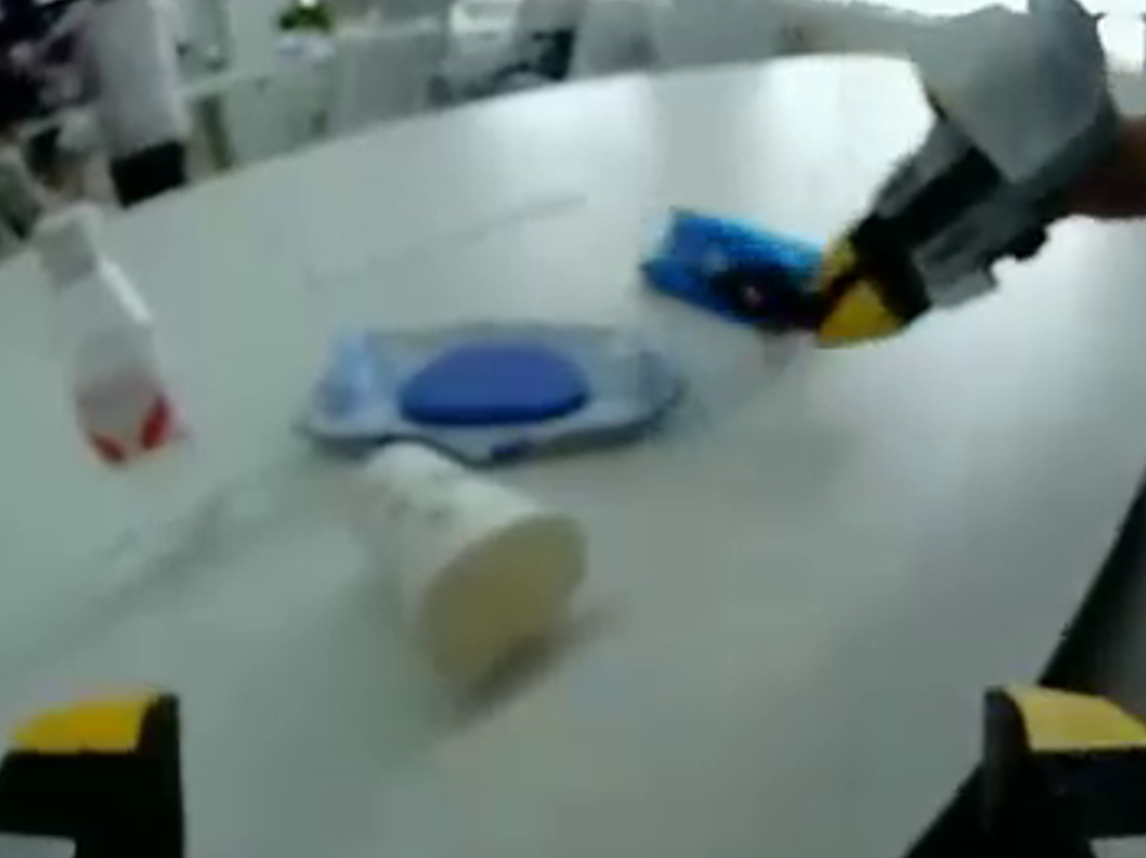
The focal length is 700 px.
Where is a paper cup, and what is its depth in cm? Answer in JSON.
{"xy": [471, 559], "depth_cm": 22.4}
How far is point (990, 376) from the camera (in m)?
0.390
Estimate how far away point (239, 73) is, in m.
2.672
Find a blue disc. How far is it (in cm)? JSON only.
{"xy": [491, 389], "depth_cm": 38.5}
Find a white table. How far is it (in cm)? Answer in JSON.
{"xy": [808, 624], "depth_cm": 25.9}
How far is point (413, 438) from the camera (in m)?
0.360
